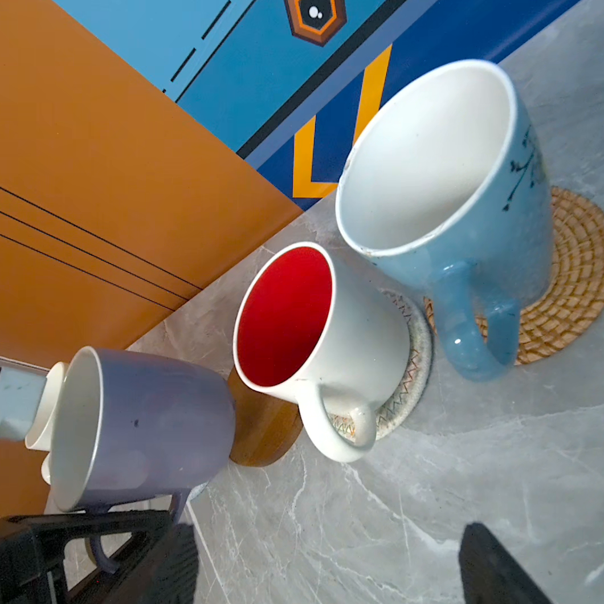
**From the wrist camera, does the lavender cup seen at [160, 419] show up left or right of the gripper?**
Looks like left.

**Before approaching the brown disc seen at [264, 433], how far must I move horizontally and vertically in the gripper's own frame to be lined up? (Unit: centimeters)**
You'd move 5.3 centimeters left and 12.6 centimeters down.

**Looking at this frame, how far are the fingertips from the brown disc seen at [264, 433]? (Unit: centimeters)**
I estimate 22.4 centimeters.

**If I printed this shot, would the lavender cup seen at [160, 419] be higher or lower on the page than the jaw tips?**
The lavender cup seen at [160, 419] is higher in the shot.

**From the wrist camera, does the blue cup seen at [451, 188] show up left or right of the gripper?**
Right for the blue cup seen at [451, 188].

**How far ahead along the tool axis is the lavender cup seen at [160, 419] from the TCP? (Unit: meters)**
About 0.118 meters along the axis.

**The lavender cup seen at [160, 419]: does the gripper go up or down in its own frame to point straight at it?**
You'd move down.

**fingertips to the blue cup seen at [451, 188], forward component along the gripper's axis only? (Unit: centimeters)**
About 15.1 centimeters.

